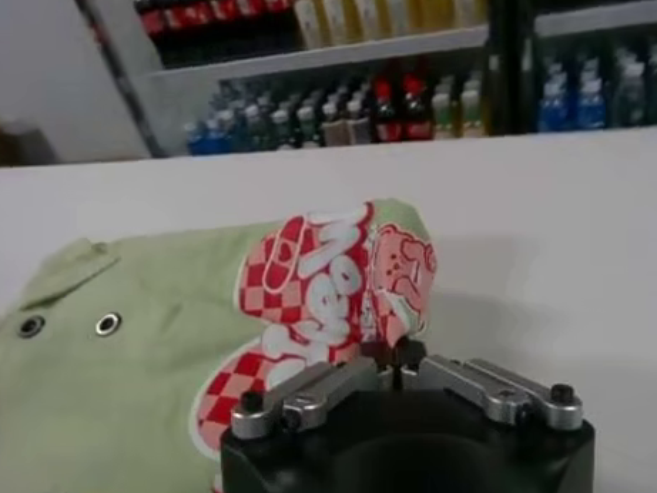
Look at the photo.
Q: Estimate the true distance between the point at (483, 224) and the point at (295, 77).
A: Just about 1.247 metres.
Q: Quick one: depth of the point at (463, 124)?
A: 1.121 metres or so.
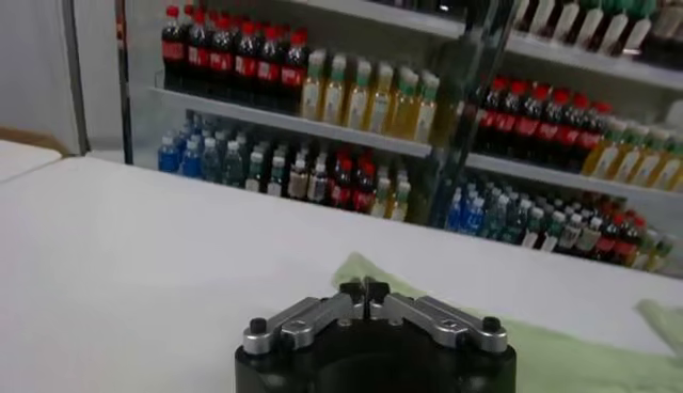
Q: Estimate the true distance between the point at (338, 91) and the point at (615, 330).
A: Just about 0.912 metres.
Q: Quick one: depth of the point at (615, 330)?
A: 0.351 metres or so.
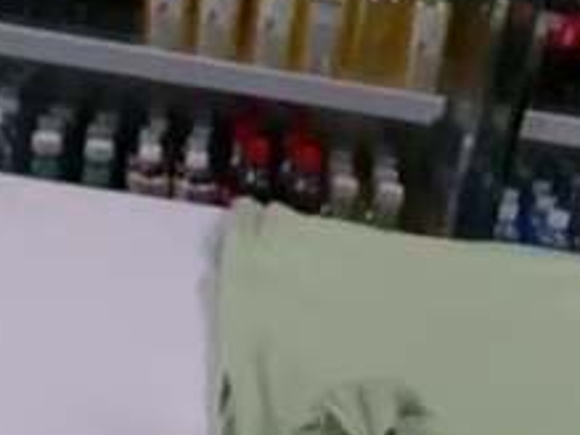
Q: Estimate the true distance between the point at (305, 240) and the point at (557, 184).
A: Just about 1.073 metres.
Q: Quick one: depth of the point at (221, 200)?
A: 1.290 metres or so.
